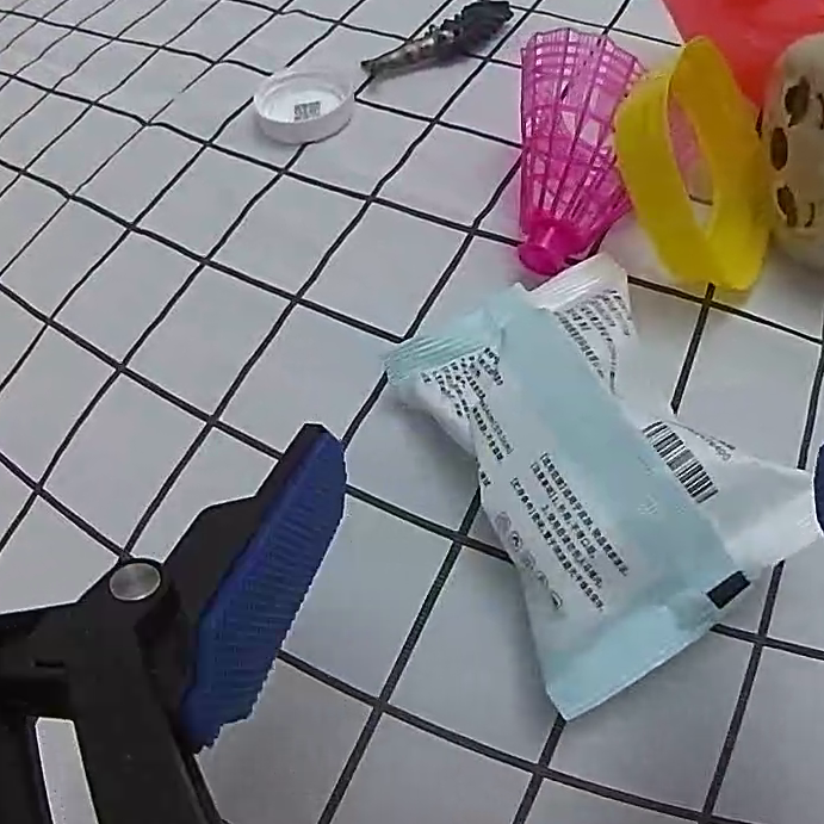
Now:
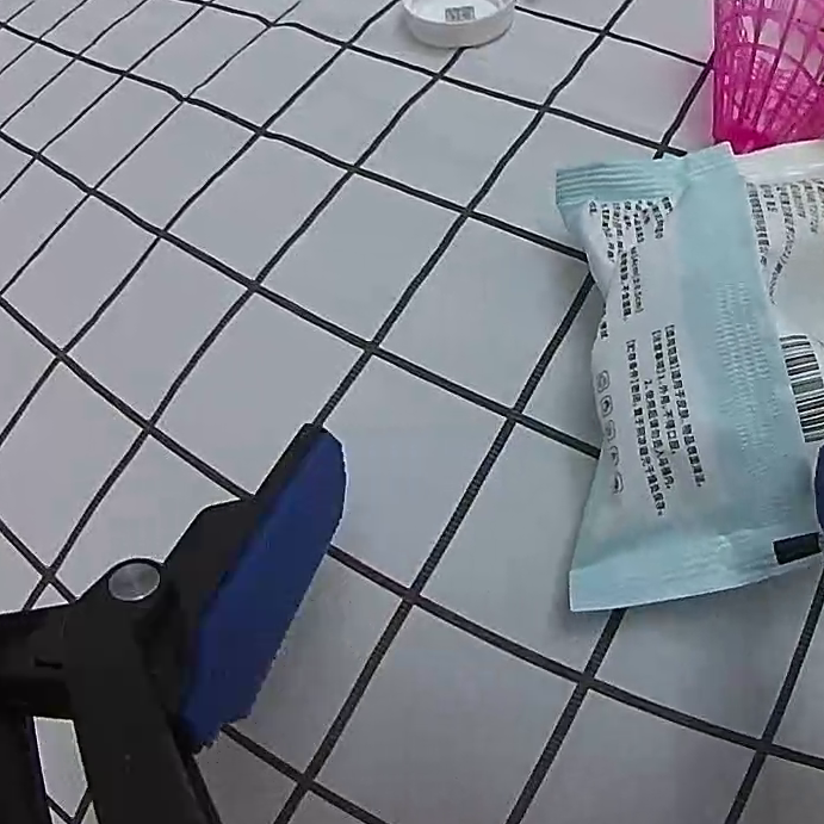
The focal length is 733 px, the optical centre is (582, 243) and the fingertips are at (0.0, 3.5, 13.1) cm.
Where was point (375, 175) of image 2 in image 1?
[222, 267]
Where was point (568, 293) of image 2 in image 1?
[377, 370]
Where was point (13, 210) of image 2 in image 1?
out of view
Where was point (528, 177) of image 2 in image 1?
[351, 265]
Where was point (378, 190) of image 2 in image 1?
[224, 280]
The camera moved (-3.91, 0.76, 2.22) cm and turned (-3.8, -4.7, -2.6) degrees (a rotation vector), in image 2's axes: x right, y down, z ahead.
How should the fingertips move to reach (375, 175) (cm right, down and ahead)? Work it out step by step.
Same point in image 1: (222, 267)
Lens distortion: too large to triangulate
Depth: about 20.4 cm
Right of the camera: about -5.9 cm
Down from the camera: about -2.0 cm
From the fingertips = (right, down, depth) - fingertips = (-5.9, -2.0, 20.4) - (0.0, 3.5, 13.1) = (-5.9, -5.5, 7.3) cm
Between the fingers? no
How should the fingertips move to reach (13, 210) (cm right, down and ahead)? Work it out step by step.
Same point in image 1: out of view, so can't triangulate
Depth: about 18.9 cm
Right of the camera: about -18.9 cm
Down from the camera: about -1.1 cm
From the fingertips = (right, down, depth) - fingertips = (-18.9, -1.1, 18.9) - (0.0, 3.5, 13.1) = (-18.9, -4.6, 5.8) cm
Between the fingers? no
